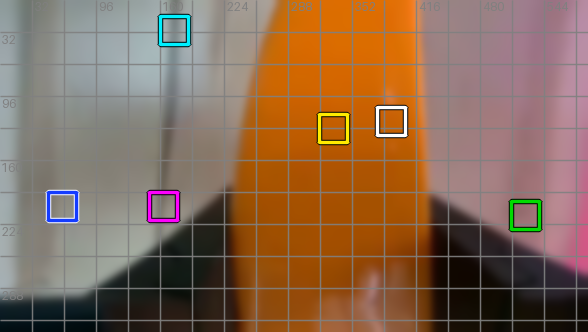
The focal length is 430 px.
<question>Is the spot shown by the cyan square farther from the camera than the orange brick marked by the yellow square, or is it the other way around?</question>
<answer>spot shown by the cyan square</answer>
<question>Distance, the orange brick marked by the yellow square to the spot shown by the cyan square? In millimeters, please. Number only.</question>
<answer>75</answer>
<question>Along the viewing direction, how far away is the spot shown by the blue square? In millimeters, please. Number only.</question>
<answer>136</answer>
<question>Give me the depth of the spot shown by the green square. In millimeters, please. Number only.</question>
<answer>158</answer>
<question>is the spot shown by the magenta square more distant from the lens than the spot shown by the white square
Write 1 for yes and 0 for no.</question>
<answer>1</answer>
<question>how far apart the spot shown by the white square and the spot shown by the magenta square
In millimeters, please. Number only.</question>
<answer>89</answer>
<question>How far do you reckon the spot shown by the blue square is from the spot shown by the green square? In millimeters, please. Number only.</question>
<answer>160</answer>
